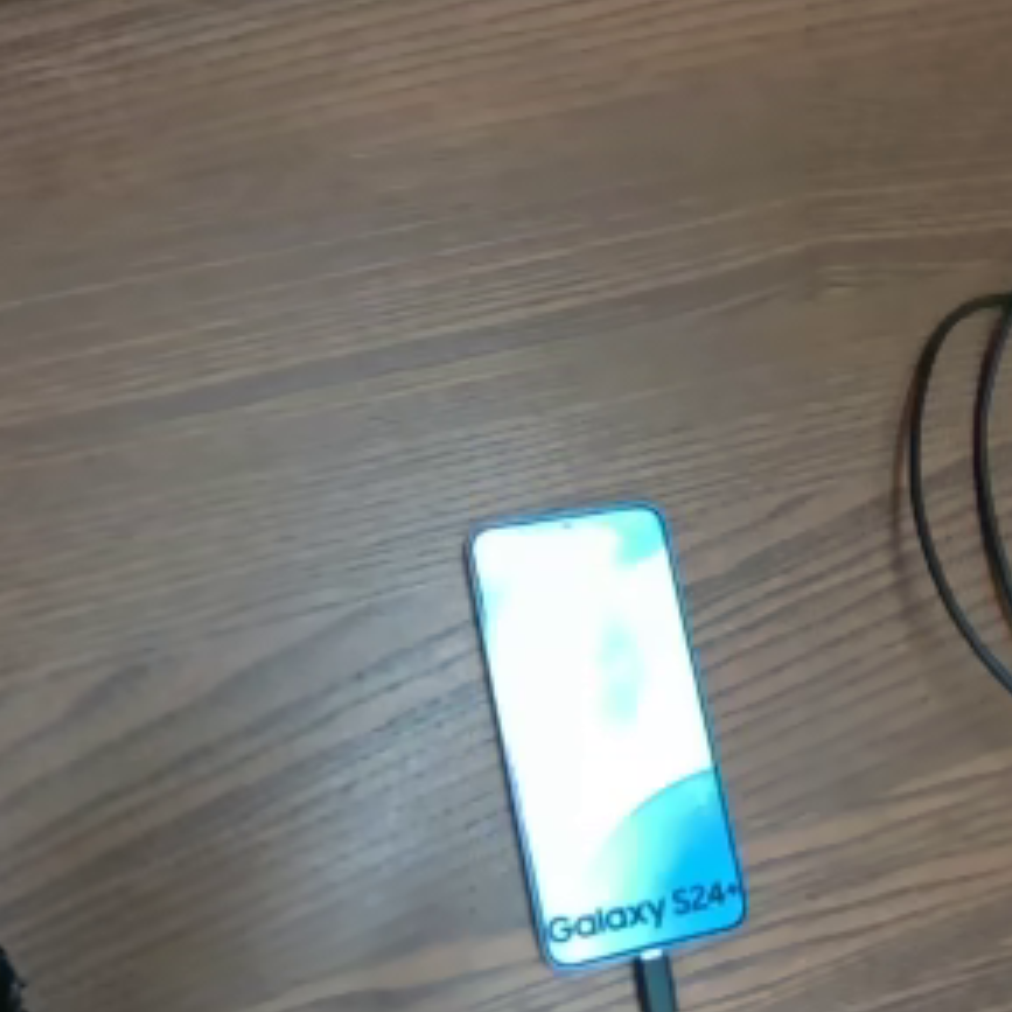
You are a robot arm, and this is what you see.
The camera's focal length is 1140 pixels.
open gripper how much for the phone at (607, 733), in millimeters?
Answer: 74 mm
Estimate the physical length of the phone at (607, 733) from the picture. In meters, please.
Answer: 0.156 m
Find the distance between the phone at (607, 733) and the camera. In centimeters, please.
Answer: 40.7 cm
